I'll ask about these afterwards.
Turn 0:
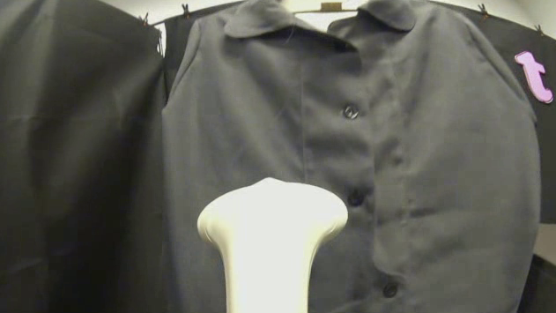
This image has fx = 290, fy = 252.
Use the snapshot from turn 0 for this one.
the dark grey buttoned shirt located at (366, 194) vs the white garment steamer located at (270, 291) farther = dark grey buttoned shirt
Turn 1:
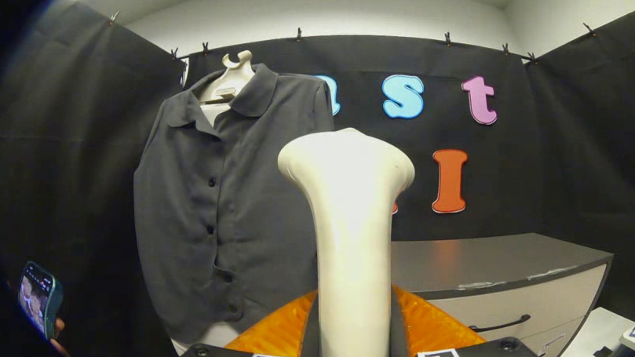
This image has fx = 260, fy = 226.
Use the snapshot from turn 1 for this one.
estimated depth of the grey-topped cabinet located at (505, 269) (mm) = 353
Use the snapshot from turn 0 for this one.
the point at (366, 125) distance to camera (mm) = 289
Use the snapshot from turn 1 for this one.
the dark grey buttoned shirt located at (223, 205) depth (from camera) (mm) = 441
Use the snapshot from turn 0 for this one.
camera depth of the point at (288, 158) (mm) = 304
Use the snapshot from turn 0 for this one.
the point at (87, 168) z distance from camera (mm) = 678
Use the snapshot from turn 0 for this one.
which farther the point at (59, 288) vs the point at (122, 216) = point at (122, 216)
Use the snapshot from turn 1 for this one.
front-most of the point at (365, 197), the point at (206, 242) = point at (365, 197)
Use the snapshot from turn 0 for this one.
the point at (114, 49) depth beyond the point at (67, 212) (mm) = 331
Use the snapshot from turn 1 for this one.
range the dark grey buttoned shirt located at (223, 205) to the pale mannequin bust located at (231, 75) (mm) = 329
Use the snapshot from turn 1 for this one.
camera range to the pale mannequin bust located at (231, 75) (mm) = 519
